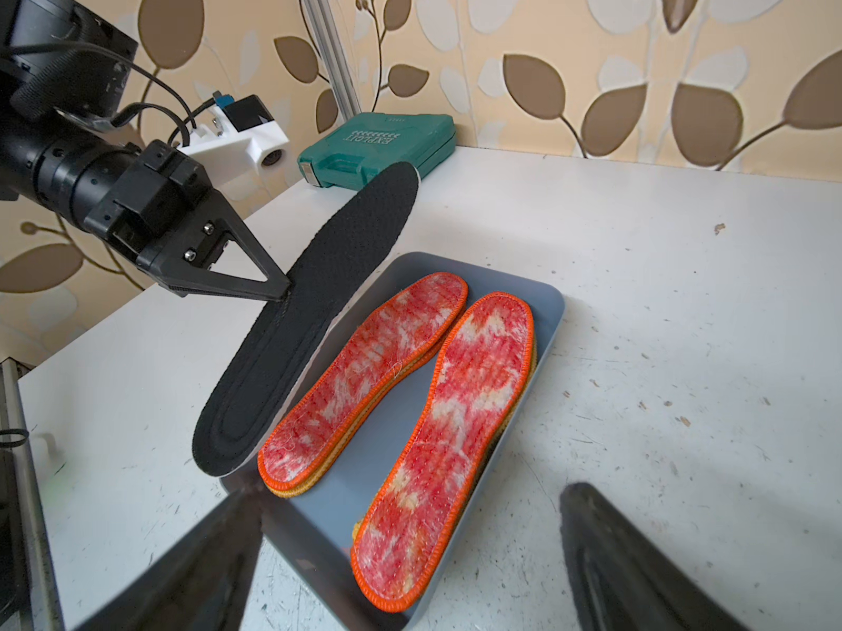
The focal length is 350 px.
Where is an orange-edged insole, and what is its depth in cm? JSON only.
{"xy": [398, 338], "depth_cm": 33.4}
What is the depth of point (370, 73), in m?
0.721
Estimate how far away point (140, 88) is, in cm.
56.0
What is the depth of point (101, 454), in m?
0.373
